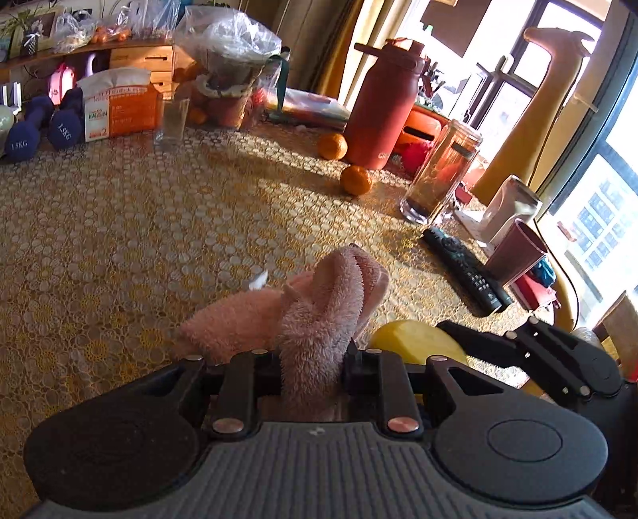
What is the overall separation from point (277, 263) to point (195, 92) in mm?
365

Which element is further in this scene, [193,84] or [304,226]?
[193,84]

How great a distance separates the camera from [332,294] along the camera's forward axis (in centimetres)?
12.3

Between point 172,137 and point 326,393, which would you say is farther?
point 172,137

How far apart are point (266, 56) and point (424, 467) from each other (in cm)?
54.4

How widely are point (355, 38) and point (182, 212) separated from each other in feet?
4.896

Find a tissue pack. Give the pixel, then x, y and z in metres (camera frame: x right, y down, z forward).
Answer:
(120, 104), at (-0.295, -0.244, 0.330)

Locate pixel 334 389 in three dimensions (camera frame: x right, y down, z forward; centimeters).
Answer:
(0.6, 4.2, 9.7)

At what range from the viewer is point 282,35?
4.384 ft

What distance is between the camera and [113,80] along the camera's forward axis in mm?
313

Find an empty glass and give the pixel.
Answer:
(172, 120)

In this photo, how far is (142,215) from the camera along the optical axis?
28.4cm

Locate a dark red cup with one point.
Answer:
(514, 256)

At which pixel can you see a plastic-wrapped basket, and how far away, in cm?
(231, 72), 40.7 cm

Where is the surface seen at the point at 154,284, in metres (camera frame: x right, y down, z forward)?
(-0.142, 0.016, 0.236)

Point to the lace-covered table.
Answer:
(120, 240)

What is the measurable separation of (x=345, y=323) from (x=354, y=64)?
1.690 m

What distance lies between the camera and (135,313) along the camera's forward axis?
0.693 feet

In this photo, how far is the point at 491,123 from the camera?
2.304 metres

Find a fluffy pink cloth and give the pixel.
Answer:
[239, 319]

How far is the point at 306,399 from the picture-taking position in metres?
0.094

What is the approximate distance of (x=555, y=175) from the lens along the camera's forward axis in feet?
2.896
